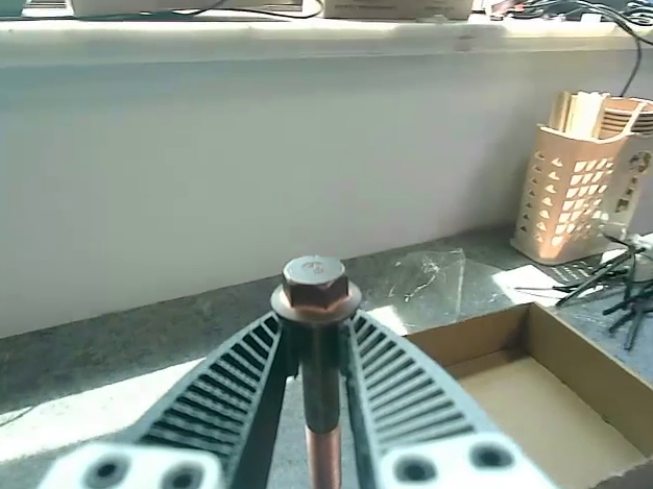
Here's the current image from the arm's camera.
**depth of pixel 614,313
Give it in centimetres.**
50.0 cm

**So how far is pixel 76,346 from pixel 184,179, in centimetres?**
18.2 cm

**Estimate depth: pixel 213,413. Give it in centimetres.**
9.2 cm

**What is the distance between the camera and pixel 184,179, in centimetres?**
45.7 cm

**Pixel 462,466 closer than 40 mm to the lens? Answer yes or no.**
no

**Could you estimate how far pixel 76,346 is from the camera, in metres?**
0.429 m

